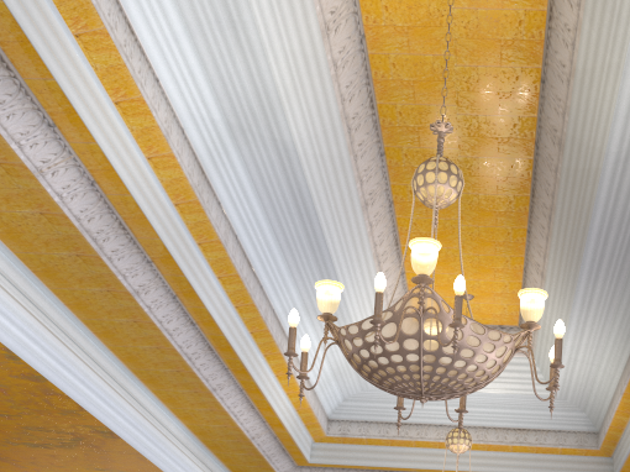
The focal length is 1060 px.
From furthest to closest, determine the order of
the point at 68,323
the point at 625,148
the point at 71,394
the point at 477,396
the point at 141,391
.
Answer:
the point at 477,396 → the point at 141,391 → the point at 68,323 → the point at 71,394 → the point at 625,148

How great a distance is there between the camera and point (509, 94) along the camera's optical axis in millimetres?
5975

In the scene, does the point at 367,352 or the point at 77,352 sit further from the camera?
the point at 77,352

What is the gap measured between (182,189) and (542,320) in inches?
140

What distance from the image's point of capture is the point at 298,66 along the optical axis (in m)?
5.33

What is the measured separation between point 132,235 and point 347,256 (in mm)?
1908

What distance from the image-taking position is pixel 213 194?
19.2 ft

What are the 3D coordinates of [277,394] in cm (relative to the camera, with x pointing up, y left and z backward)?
(-119, 30, -816)

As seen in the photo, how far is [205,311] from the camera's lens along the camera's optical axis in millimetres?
6383

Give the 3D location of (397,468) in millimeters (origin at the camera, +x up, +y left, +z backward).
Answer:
(-2071, -730, -9508)

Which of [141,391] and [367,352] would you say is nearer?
[367,352]

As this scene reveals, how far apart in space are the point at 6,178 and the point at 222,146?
1150mm

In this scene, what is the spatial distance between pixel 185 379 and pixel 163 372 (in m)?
0.18

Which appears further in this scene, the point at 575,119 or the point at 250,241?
the point at 250,241

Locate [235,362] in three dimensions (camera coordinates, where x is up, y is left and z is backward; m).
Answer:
(-0.83, 0.54, -7.17)

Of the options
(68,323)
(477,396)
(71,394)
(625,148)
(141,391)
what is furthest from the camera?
(477,396)

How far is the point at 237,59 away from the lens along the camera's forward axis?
5117 millimetres

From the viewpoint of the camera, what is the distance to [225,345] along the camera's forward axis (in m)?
6.88

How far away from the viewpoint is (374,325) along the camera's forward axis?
12.9 feet

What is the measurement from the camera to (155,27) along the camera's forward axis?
4.78m

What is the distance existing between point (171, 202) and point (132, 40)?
1.07m

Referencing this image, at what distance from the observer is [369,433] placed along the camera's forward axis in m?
9.46

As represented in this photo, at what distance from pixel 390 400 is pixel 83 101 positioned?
5.39m
